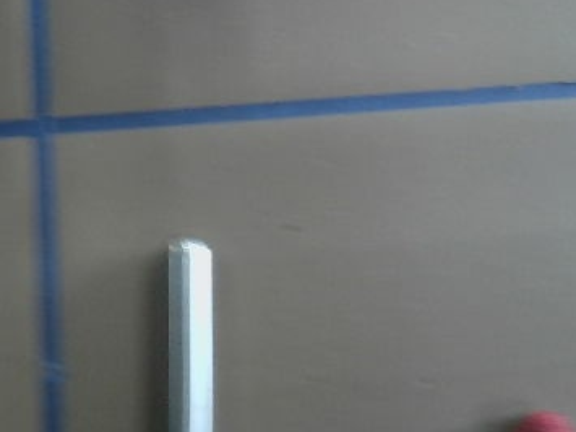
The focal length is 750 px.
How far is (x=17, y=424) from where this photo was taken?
0.389m

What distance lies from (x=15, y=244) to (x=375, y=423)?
219 millimetres

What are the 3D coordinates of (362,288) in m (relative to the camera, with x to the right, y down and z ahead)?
(0.041, 0.040, 0.421)

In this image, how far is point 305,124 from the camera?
425 millimetres

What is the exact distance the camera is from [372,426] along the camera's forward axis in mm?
415

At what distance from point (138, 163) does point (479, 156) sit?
19.1 cm

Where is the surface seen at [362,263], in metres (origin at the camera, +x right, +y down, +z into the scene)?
(0.041, 0.027, 0.422)

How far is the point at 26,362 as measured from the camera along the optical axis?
1.287ft

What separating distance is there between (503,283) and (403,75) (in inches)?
5.09

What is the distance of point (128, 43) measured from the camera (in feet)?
1.362

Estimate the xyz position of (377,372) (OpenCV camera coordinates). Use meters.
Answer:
(0.049, 0.086, 0.418)

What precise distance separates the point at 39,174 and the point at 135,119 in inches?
2.38

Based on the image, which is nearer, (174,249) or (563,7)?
(174,249)

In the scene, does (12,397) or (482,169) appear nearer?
(12,397)

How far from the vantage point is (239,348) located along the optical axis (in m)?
0.409

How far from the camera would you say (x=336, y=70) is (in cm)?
43.0

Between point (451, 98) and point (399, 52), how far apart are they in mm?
39

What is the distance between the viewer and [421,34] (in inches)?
17.26

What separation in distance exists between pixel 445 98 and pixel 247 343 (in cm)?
17.7

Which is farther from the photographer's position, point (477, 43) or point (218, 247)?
point (477, 43)

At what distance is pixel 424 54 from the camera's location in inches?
17.23
